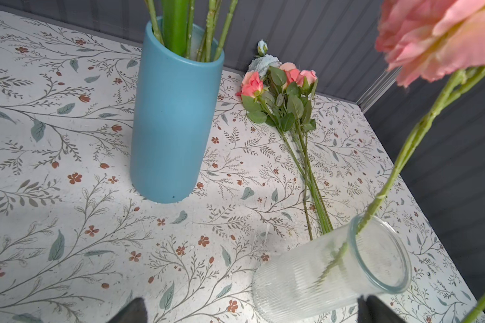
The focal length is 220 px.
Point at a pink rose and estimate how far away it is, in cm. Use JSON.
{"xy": [445, 30], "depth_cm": 8.5}
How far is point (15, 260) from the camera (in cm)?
24.0
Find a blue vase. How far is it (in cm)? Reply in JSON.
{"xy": [176, 83], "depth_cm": 19.5}
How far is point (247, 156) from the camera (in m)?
0.463
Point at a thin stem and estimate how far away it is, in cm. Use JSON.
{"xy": [155, 26], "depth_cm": 18.9}
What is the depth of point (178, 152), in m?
0.255
